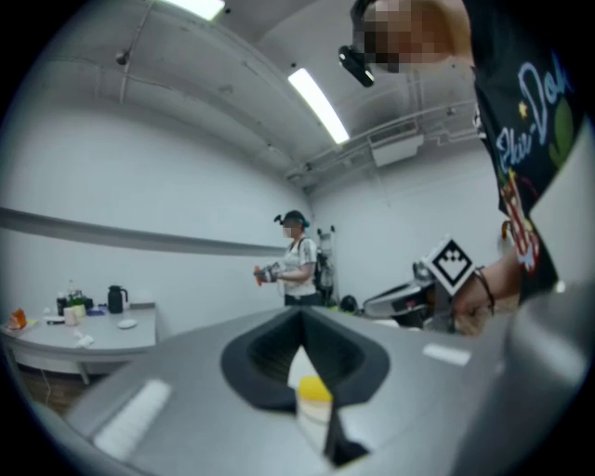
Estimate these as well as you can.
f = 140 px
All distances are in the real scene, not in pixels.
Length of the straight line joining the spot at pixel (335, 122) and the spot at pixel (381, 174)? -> roughly 169 cm
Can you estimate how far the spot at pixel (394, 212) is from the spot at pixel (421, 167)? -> Roughly 113 cm.
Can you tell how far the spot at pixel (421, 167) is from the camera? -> I'd say 210 cm.
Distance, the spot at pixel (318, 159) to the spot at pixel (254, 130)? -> It's about 149 cm.
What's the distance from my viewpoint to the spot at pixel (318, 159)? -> The depth is 275 cm.
